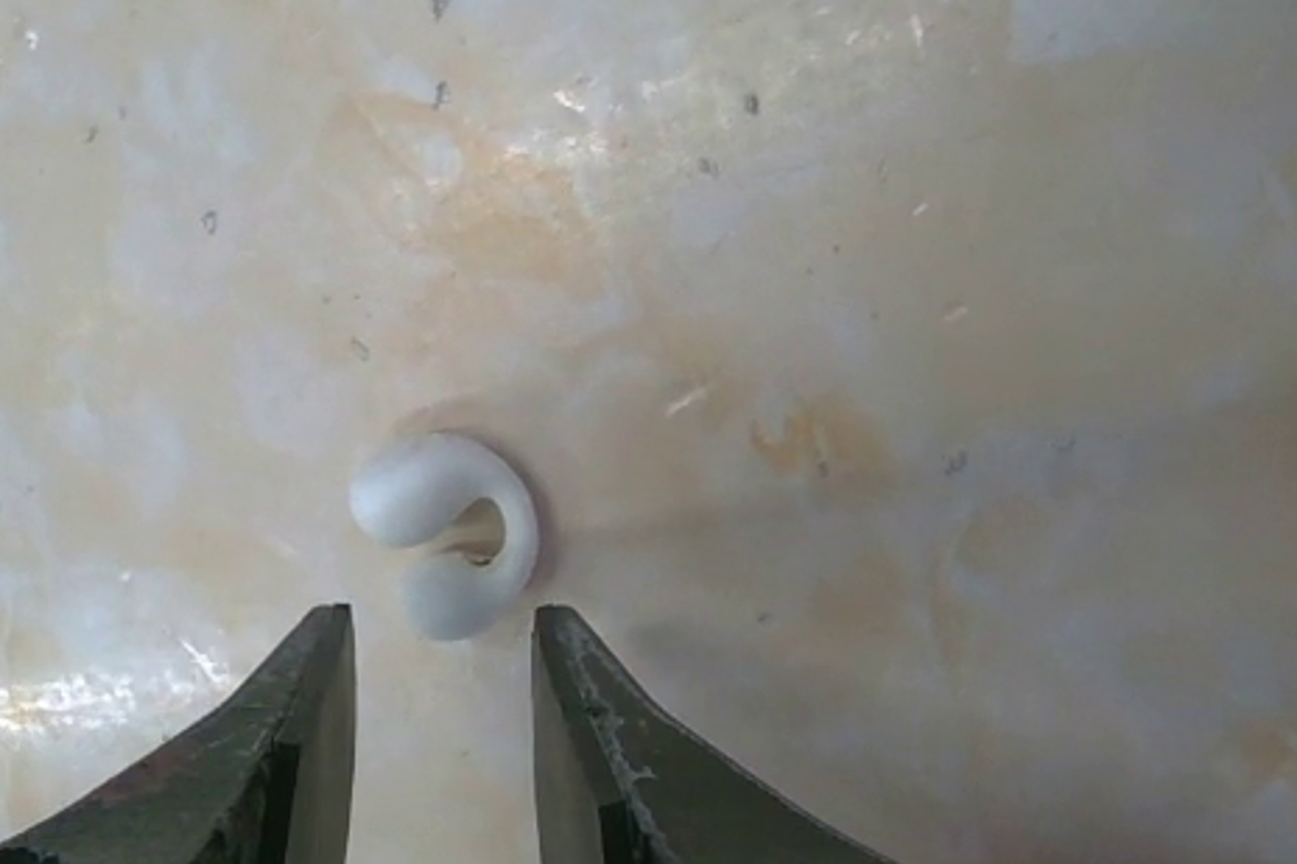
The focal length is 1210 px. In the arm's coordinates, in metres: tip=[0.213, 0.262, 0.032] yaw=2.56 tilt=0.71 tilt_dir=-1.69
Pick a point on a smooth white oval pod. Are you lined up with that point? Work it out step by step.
Smooth white oval pod: pixel (437, 473)
Spot straight below the gripper: (489, 593)
Offset right in the picture ≈ -0.007 m
Offset up in the picture ≈ 0.016 m
Picture right, in the arm's axes = (cos(yaw), sin(yaw)) = (cos(2.56), sin(2.56)) = (-0.836, 0.549)
Picture up, in the arm's axes = (-sin(yaw), cos(yaw)) = (-0.549, -0.836)
Move = offset right × picture right + offset up × picture up = -0.007 × (-0.836, 0.549) + 0.016 × (-0.549, -0.836) = (-0.003, -0.017) m
New position = tip + move = (0.213, 0.262) + (-0.003, -0.017) = (0.210, 0.245) m
Distance to move = √((-0.003)² + (-0.017)²) = 0.017 m
Lined up (within 0.02 m)? 0.017 < 0.02, so yes
